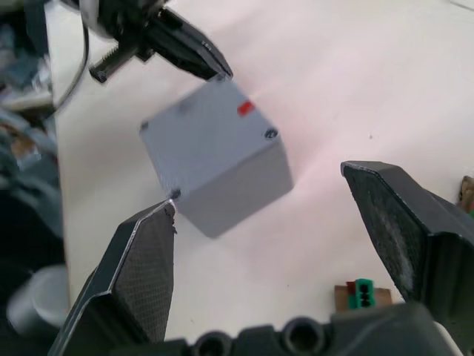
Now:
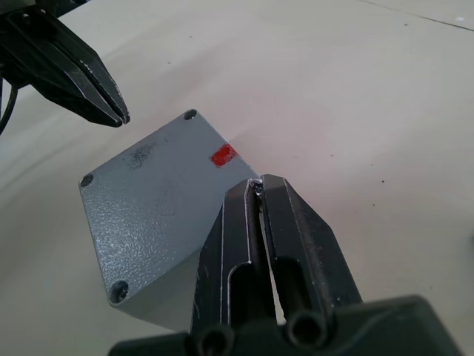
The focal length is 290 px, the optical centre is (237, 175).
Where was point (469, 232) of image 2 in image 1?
[442, 184]
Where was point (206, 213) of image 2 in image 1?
[243, 152]
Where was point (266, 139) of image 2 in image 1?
[291, 106]
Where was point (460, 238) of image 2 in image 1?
[434, 188]
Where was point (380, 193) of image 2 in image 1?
[377, 152]
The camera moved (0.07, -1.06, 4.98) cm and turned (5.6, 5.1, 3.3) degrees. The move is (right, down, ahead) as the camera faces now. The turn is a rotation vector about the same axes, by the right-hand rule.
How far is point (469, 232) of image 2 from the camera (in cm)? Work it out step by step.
Match in image 1: (442, 184)
Lens distortion: too large to triangulate
Depth ~ 13.4 cm
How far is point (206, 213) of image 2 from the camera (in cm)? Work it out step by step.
Match in image 1: (243, 152)
Lens distortion: small
With the camera's turn undone = (243, 152) rotated by (-5.6, -5.1, -3.3) degrees = (217, 181)
Shift in y = 181 - 213 = -32 px
Pixels from centre = 181 - 175 = 6 px
Depth = (focal length * move down - pixels from centre * move ahead) / shift = (290 * (-1.06) - 6 * 4.98) / (-32) = (-307.4 - 29.88) / (-32) = -337.28 / (-32) = 10.5 cm
